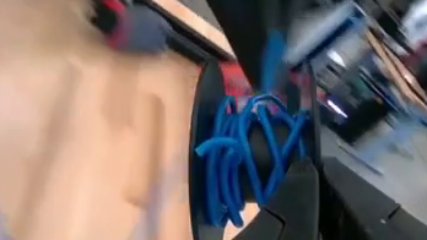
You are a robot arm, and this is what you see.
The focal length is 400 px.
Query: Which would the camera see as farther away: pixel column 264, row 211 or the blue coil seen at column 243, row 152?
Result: The blue coil seen at column 243, row 152 is more distant.
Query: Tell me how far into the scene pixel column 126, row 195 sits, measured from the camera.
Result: That's 41.1 cm.
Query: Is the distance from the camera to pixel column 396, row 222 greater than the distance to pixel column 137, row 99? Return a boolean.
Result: false
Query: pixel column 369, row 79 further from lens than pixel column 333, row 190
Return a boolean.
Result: true
